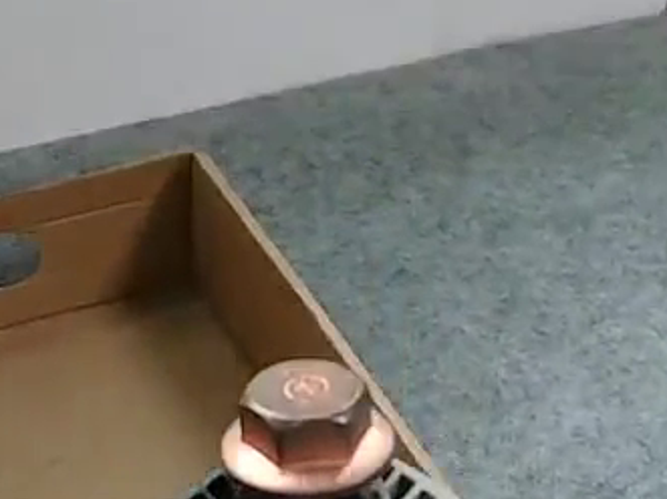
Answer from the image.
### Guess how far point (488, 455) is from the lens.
About 34.1 cm

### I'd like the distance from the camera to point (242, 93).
About 53.0 cm

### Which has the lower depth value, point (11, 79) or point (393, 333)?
Point (393, 333)

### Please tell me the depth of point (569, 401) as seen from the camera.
About 36.7 cm

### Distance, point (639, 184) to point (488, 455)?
About 21.9 cm

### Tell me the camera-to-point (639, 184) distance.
About 49.6 cm

